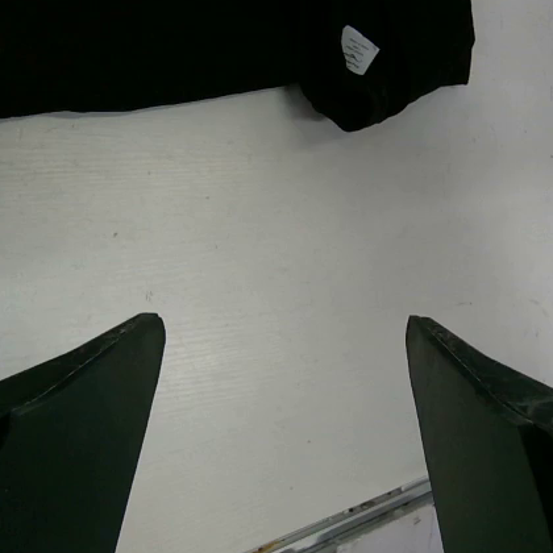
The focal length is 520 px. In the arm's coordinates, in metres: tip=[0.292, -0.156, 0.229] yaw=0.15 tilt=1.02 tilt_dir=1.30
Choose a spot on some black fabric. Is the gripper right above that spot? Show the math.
Black fabric: at (8, 34)
Going straight down, the gripper lands at: (108, 298)
Error right in the image ≈ -0.058 m
Error up in the image ≈ 0.149 m
Image right, in the arm's axes = (cos(yaw), sin(yaw)) = (cos(0.15), sin(0.15)) = (0.989, 0.149)
Image up, in the arm's axes = (-sin(yaw), cos(yaw)) = (-0.149, 0.989)
Move = error right × image right + error up × image up = -0.058 × (0.989, 0.149) + 0.149 × (-0.149, 0.989) = (-0.080, 0.139) m
Target = tip + move = (0.292, -0.156) + (-0.080, 0.139) = (0.212, -0.017) m
Distance to move = √((-0.080)² + 0.139²) = 0.160 m
Lined up (within 0.02 m)? 0.160 ≥ 0.02, so no
